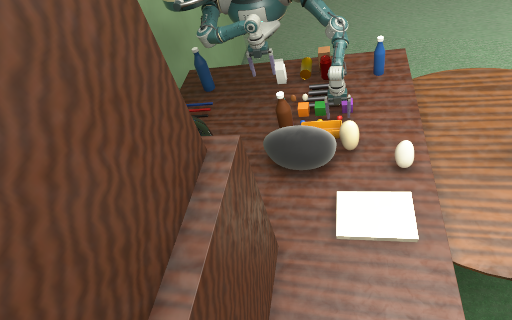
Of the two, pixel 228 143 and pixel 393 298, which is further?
pixel 393 298

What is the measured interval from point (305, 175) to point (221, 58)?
76.51 inches

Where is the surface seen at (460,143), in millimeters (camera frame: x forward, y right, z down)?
(1390, 837, -68)

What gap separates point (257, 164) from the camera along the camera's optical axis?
149.7cm

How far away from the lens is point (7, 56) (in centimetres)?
33.5

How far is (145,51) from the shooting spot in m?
0.564

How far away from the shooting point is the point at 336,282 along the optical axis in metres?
1.081

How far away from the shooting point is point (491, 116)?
4.754 ft

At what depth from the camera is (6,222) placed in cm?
33.1

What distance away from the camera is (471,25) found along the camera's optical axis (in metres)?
3.135

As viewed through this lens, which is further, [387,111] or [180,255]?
[387,111]

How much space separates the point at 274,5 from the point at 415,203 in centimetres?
99.4

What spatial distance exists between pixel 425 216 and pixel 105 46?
1.108m

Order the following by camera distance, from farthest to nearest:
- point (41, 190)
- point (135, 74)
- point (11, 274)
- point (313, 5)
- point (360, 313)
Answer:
point (313, 5) > point (360, 313) > point (135, 74) > point (41, 190) > point (11, 274)

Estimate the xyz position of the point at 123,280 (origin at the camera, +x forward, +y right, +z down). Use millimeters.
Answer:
(497, -194, 176)

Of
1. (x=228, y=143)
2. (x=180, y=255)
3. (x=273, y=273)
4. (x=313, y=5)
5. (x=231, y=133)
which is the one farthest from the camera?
(x=231, y=133)

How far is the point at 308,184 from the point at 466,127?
0.724 metres

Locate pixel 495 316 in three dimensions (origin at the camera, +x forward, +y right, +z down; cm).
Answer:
(157.9, 111.4, 72.8)

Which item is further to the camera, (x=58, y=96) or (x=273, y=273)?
(x=273, y=273)

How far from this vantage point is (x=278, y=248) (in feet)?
3.950

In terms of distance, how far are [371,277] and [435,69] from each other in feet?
7.811

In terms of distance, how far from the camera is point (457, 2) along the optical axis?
344.9cm

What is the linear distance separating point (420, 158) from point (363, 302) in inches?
24.45
